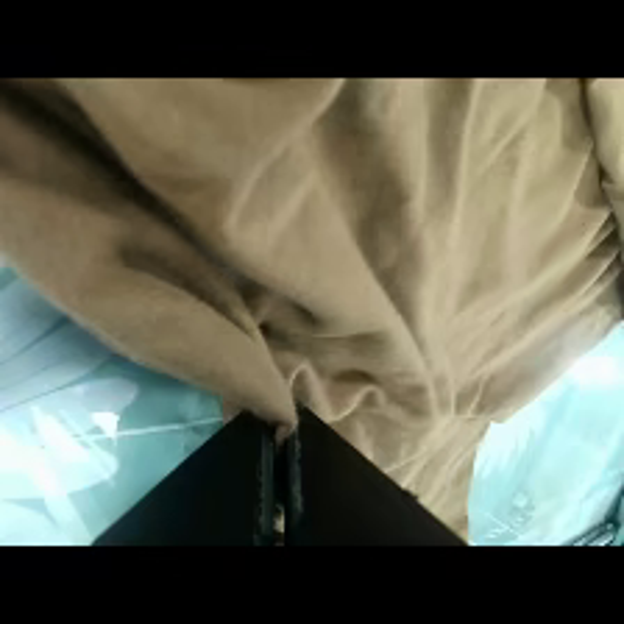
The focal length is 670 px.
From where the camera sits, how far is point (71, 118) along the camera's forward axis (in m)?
0.12

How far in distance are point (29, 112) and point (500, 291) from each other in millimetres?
195

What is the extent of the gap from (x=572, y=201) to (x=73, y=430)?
222 mm

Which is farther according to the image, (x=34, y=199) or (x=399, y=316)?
(x=399, y=316)

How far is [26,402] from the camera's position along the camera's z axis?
0.14 meters

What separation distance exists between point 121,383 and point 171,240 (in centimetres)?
3.9

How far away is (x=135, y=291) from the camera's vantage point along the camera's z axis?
0.13m

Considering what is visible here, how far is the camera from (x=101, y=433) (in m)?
0.16

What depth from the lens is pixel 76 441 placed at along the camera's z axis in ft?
0.52

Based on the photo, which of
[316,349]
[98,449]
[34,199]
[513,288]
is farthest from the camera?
[513,288]

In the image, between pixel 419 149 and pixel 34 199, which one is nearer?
pixel 34 199

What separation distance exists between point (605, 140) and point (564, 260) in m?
0.06

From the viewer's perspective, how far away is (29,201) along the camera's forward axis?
0.395 ft

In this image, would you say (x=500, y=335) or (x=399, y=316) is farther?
(x=500, y=335)

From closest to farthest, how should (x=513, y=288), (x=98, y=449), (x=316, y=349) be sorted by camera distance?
1. (x=98, y=449)
2. (x=316, y=349)
3. (x=513, y=288)

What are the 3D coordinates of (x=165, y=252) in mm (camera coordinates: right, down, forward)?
(-26, -15, 141)

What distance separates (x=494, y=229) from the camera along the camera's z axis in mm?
244

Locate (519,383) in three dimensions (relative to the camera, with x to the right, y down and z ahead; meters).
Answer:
(0.111, 0.029, 0.326)

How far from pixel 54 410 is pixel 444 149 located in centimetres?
12.8

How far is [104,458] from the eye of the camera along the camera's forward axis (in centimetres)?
16.5

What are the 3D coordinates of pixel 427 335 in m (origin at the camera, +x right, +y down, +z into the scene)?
(0.048, 0.004, 0.233)

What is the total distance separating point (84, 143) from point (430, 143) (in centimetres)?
10.1

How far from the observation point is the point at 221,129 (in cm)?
13.4
